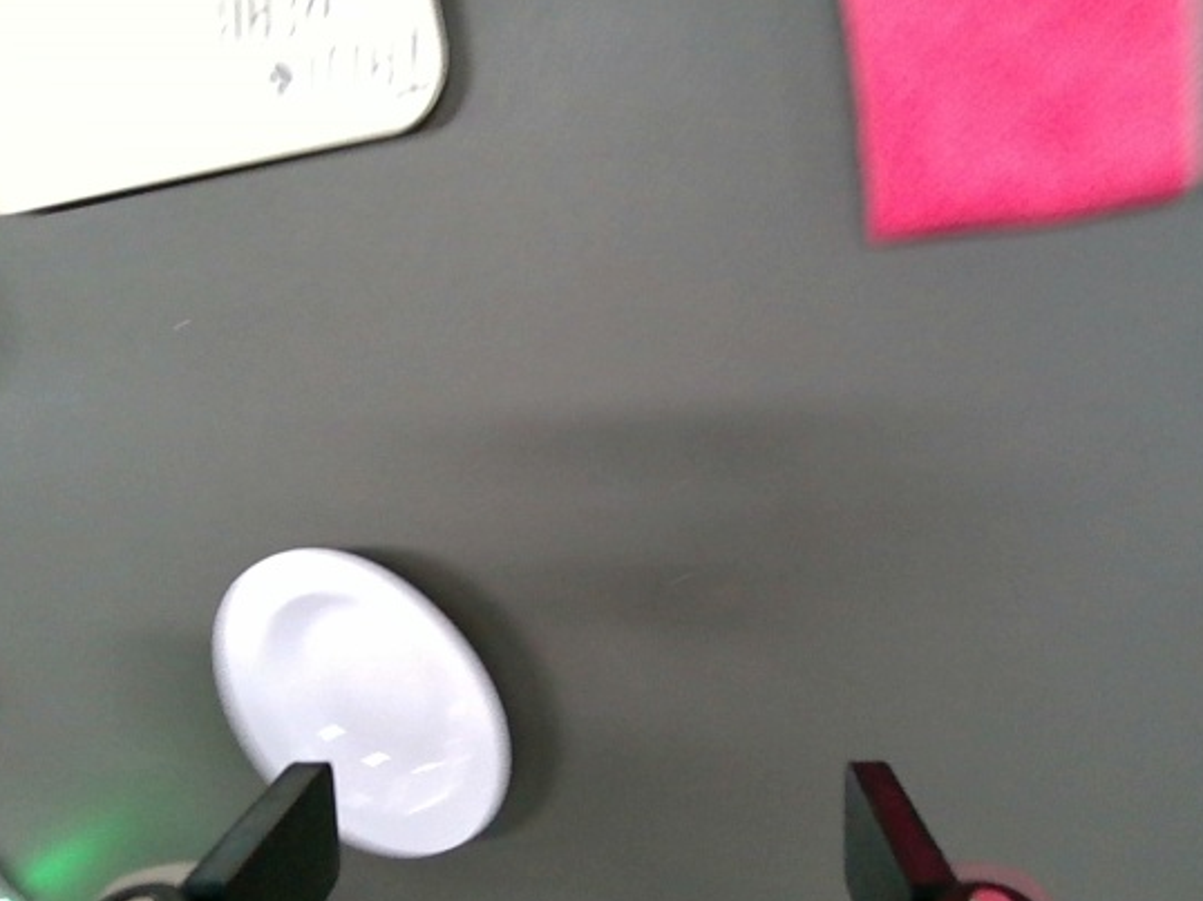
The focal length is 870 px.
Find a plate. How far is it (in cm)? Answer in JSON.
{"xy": [363, 703], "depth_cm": 57.7}
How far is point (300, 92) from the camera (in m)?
0.454
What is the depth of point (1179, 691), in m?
0.383
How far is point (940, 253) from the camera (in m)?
0.364
